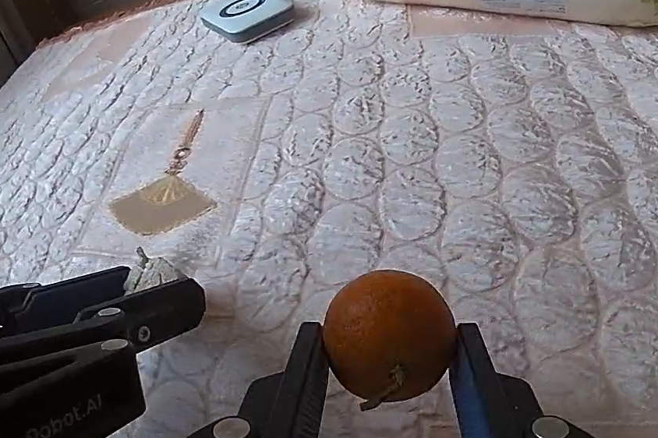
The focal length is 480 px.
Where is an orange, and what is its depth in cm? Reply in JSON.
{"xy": [390, 334], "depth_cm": 10.3}
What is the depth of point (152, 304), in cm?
14.5
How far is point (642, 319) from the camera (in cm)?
15.1
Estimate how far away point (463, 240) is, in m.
0.191
